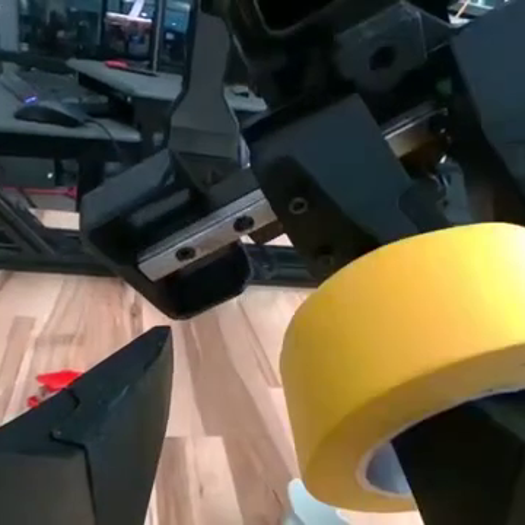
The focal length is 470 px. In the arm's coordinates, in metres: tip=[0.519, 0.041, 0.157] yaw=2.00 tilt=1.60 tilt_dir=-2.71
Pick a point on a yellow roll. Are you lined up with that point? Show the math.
Yellow roll: pixel (460, 318)
Going straight down, the gripper lands: below the image
Offset right in the image ≈ 0.017 m
Offset up in the image ≈ -0.037 m (as if seen from straight overhead; perspective puts the point's pixel above the landing spot)
Image right, in the arm's axes = (cos(yaw), sin(yaw)) = (cos(2.00), sin(2.00)) = (-0.416, 0.909)
Image up, in the arm's axes = (-sin(yaw), cos(yaw)) = (-0.909, -0.416)
Move = offset right × image right + offset up × image up = 0.017 × (-0.416, 0.909) + (-0.037) × (-0.909, -0.416) = (0.027, 0.031) m
New position = tip + move = (0.519, 0.041) + (0.027, 0.031) = (0.546, 0.072) m
Length of the move = √(0.027² + 0.031²) = 0.041 m
Lined up (within 0.02 m)? 0.041 ≥ 0.02, so no
